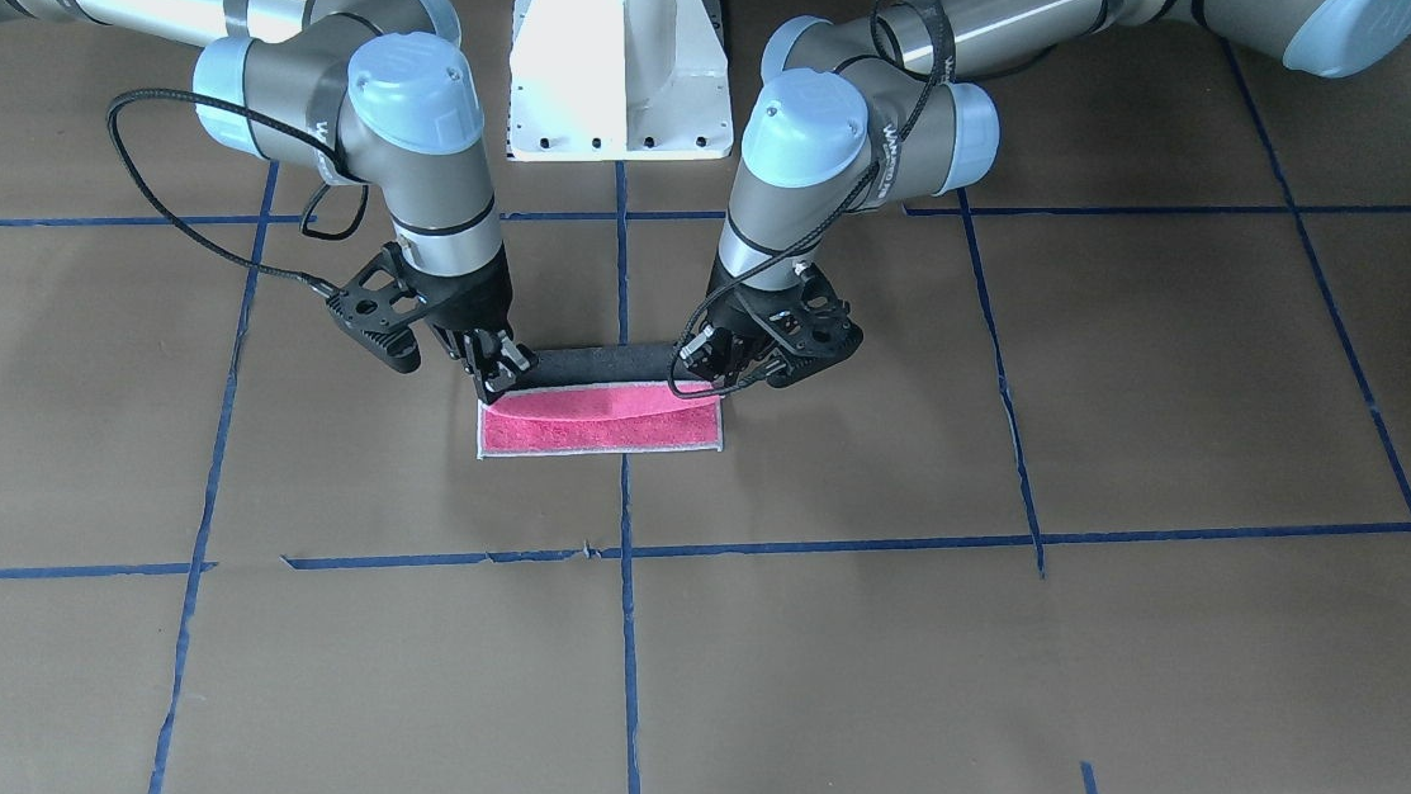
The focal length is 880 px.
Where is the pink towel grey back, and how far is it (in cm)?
(576, 401), 87.1 cm
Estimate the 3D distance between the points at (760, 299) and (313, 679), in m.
0.513
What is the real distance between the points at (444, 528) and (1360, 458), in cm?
94.2
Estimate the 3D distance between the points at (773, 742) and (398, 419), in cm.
47.9
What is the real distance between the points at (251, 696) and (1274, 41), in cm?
103.0
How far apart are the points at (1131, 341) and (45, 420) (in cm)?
112.5
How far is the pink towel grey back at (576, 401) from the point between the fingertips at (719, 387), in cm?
14.3
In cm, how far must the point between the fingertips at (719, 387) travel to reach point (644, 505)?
13.7
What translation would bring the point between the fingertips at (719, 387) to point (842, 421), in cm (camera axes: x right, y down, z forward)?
12.8, 3.2, 4.2
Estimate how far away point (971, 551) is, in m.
0.846
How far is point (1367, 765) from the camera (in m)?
0.782
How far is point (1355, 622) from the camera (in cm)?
83.9
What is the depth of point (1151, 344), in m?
0.956
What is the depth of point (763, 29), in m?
1.127
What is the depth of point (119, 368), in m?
0.887
